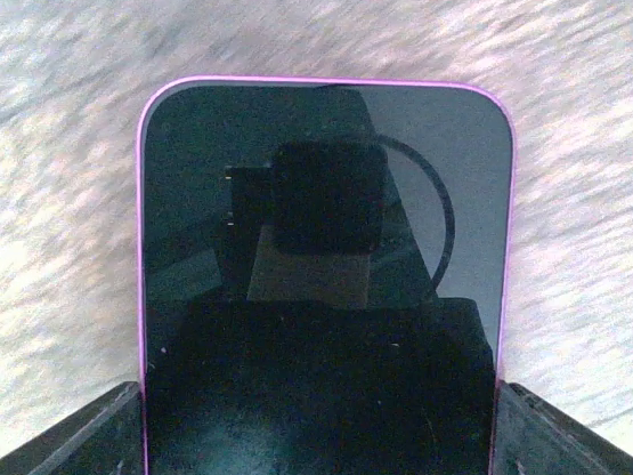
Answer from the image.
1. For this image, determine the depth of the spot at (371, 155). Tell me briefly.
The depth is 8.2 centimeters.
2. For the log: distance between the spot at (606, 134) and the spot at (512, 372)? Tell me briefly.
About 5.3 centimeters, straight-line.
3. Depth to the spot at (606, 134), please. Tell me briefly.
Depth: 9.0 centimeters.
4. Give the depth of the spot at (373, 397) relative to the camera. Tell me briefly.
That's 8.6 centimeters.
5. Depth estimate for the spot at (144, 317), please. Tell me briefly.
Estimated at 8.5 centimeters.
